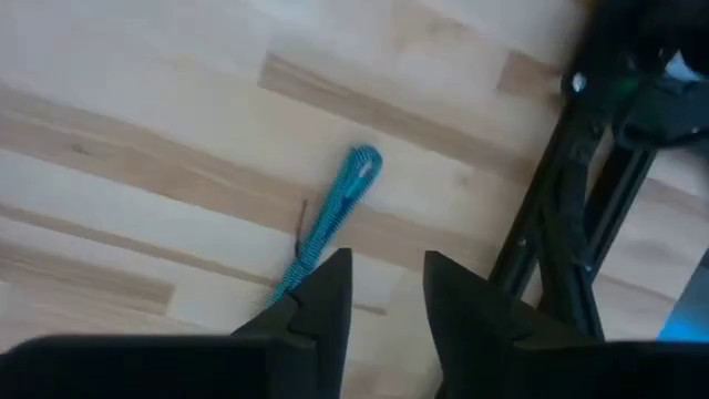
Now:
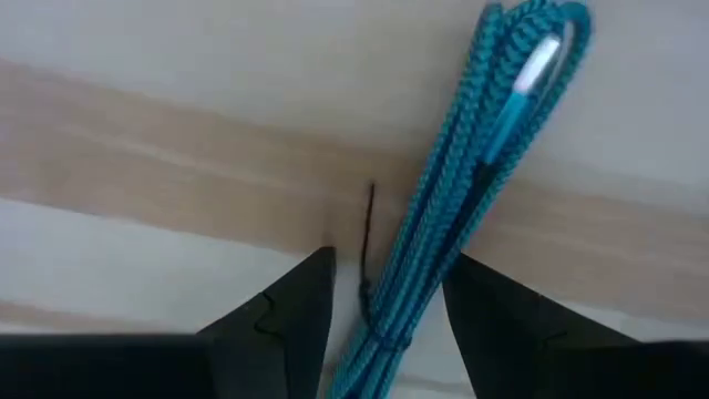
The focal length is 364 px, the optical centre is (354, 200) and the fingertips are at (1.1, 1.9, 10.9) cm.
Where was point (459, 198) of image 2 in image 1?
[337, 209]
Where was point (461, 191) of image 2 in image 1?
[337, 206]
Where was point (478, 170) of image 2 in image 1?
[343, 199]
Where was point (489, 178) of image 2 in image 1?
[347, 203]
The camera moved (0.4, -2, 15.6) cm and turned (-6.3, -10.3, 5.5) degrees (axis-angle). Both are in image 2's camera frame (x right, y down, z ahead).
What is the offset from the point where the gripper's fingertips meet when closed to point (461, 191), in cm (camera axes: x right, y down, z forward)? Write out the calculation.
In image 1: (337, 206)
Lens distortion: small
Corrected for the turn = (337, 206) rotated by (6.3, 10.3, -5.5) degrees = (401, 164)
Disparity in x = 401 - 461 = -60 px
Pixels from centre = 401 - 354 = 47 px
Depth = (focal length × move right - pixels from centre × move ahead) / disparity = (364 × 0.4 - 47 × 15.6) / (-60) = (145.6 - 733.2) / (-60) = -587.6 / (-60) = 9.8 cm
Right of the camera = (x - centre x) × depth / focal length = (461 - 354) × 9.8 / 364 = 2.9 cm
Down from the camera = (y - centre y) × depth / focal length = (191 - 200) × 9.8 / 364 = -0.2 cm
Offset = (right, down, depth) - fingertips = (2.9, -0.2, 9.8) - (1.1, 1.9, 10.9) = (1.8, -2.1, -1.1) cm
Would closing now pinch that exact spot? no
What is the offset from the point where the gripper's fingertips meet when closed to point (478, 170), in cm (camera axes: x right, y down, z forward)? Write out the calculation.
In image 1: (343, 199)
Lens distortion: small
Corrected for the turn = (343, 199) rotated by (6.3, 10.3, -5.5) degrees = (407, 156)
Disparity in x = 407 - 478 = -71 px
Pixels from centre = 407 - 354 = 53 px
Depth = (focal length × move right - pixels from centre × move ahead) / disparity = (364 × 0.4 - 53 × 15.6) / (-71) = (145.6 - 826.8) / (-71) = -681.2 / (-71) = 9.6 cm
Right of the camera = (x - centre x) × depth / focal length = (478 - 354) × 9.6 / 364 = 3.3 cm
Down from the camera = (y - centre y) × depth / focal length = (170 - 200) × 9.6 / 364 = -0.8 cm
Offset = (right, down, depth) - fingertips = (3.3, -0.8, 9.6) - (1.1, 1.9, 10.9) = (2.2, -2.7, -1.3) cm
Would closing now pinch that exact spot? no
